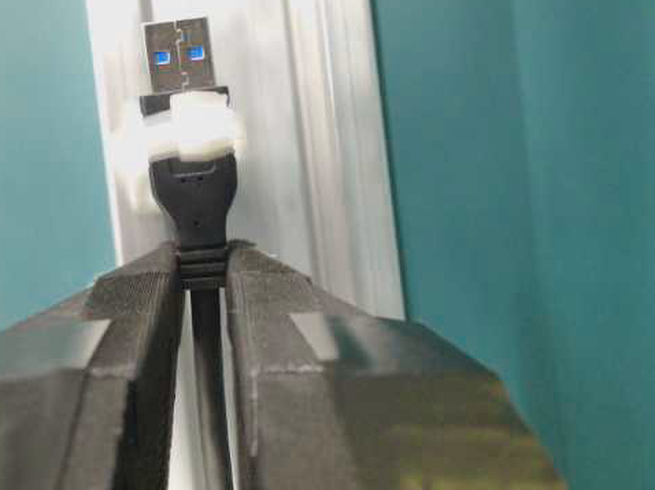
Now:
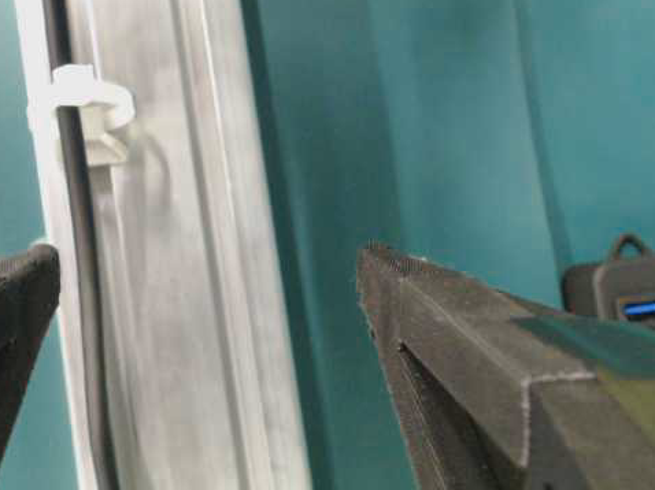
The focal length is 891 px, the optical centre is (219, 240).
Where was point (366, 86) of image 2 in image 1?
[506, 108]
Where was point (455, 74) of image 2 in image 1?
[615, 95]
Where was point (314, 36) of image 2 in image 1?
[445, 43]
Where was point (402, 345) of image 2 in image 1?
on the gripper
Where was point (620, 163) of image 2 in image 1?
out of view
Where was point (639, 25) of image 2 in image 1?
out of view
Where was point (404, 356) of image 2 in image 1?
on the gripper
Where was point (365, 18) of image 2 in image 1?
[508, 22]
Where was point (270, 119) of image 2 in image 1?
[388, 147]
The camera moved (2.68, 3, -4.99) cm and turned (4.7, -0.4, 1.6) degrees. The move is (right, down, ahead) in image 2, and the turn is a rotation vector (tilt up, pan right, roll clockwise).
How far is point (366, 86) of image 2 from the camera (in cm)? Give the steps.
In image 1: (506, 108)
Lens distortion: small
Corrected for the turn = (506, 108) rotated by (-4.7, 0.4, -1.6) degrees = (507, 174)
Parallax in x = 507 - 366 = 141 px
Pixels from centre = 507 - 219 = 288 px
Depth = (focal length * move right - pixels from centre * move ahead) / parallax = (891 * 2.68 - 288 * (-4.99)) / 141 = (2387.88 - (-1437.12)) / 141 = 3825 / 141 = 27.1 cm
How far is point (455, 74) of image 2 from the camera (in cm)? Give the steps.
In image 1: (615, 95)
Lens distortion: small
Corrected for the turn = (615, 95) rotated by (-4.7, 0.4, -1.6) degrees = (615, 158)
Parallax in x = 615 - 455 = 160 px
Pixels from centre = 615 - 219 = 396 px
Depth = (focal length * move right - pixels from centre * move ahead) / parallax = (891 * 2.68 - 396 * (-4.99)) / 160 = (2387.88 - (-1976.04)) / 160 = 4363.92 / 160 = 27.3 cm
